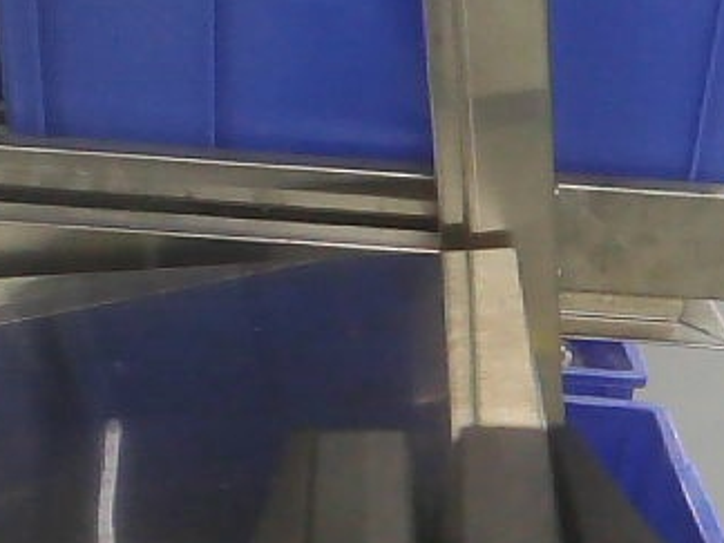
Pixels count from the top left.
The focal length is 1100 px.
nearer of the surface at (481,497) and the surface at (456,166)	surface at (481,497)
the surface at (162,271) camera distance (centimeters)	58.6
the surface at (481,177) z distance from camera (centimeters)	58.0
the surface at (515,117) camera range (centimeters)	56.5
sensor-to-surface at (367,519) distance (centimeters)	9.9
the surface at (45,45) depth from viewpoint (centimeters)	64.0
